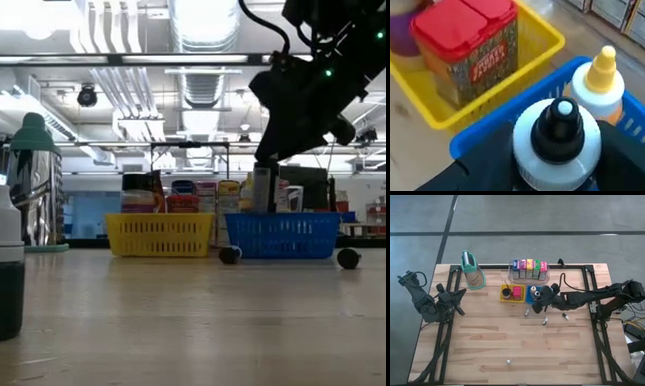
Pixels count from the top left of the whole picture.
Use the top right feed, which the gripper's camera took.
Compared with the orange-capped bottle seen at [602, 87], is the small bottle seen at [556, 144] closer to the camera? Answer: Yes.
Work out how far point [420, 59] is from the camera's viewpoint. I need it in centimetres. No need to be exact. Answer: About 26 centimetres.
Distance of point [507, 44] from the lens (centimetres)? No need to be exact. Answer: About 23 centimetres.
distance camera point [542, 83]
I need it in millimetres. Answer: About 208 millimetres.
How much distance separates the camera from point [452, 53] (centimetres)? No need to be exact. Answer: About 19 centimetres.
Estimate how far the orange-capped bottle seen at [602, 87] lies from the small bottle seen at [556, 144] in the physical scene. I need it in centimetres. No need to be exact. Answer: About 7 centimetres.
